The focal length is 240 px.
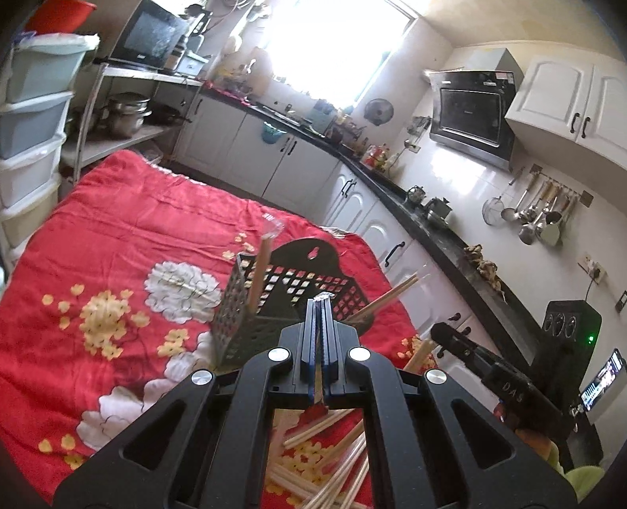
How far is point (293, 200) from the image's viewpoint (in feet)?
6.625

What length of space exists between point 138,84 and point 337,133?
5.904 feet

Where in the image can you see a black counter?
(391, 187)

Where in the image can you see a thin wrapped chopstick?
(319,383)

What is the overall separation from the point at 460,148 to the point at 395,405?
6.009 ft

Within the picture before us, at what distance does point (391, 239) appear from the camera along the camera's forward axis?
993 mm

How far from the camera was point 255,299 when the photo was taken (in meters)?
0.199

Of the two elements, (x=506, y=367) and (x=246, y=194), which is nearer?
(x=506, y=367)

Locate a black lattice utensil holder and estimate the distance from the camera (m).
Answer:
(275, 302), 0.273 m

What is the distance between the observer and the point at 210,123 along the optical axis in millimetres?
1537

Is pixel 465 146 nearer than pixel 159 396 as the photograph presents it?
No

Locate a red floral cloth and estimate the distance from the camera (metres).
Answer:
(128, 235), 0.304 metres

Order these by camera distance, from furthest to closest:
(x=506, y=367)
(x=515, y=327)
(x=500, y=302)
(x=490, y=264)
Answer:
(x=490, y=264), (x=500, y=302), (x=515, y=327), (x=506, y=367)

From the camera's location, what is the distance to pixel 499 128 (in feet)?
3.113

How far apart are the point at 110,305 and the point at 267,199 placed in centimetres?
186.3

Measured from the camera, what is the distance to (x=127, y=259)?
27.4 centimetres

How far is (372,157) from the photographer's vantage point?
201.5cm

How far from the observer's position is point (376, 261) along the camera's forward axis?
0.721 meters

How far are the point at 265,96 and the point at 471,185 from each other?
1926 mm

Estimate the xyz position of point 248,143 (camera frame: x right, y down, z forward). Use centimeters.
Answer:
(-49.2, -84.1, 168.1)

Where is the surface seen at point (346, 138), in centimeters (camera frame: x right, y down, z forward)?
(31.8, -112.0, 216.5)
